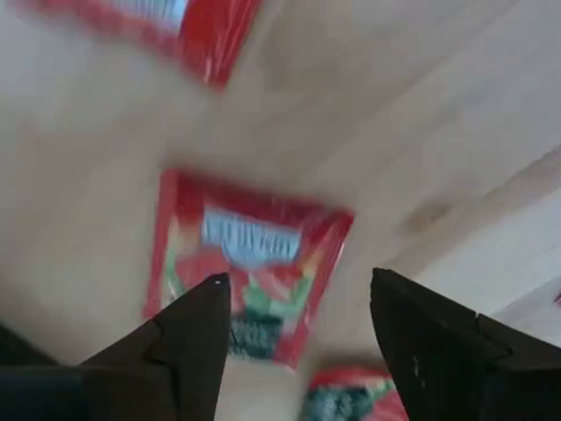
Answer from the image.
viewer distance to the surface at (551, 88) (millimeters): 117
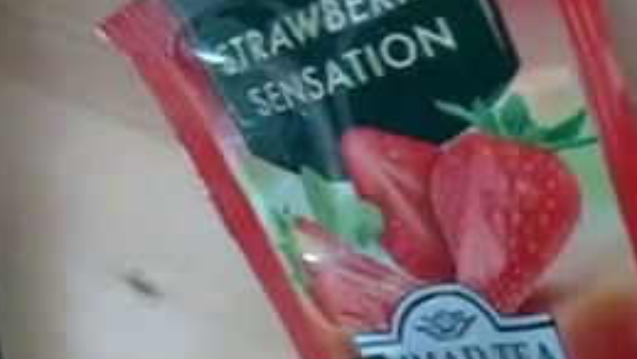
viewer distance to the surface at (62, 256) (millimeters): 160
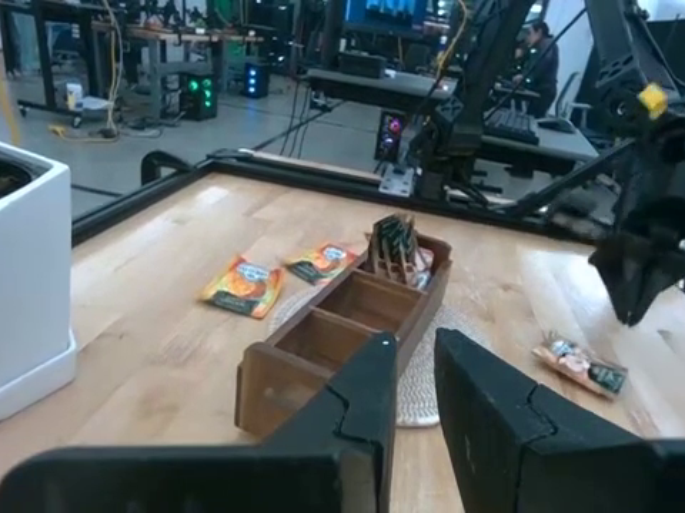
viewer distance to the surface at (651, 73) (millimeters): 436
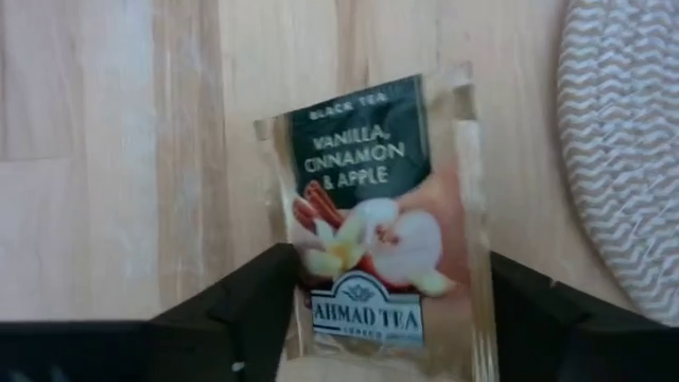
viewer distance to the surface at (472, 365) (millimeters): 78
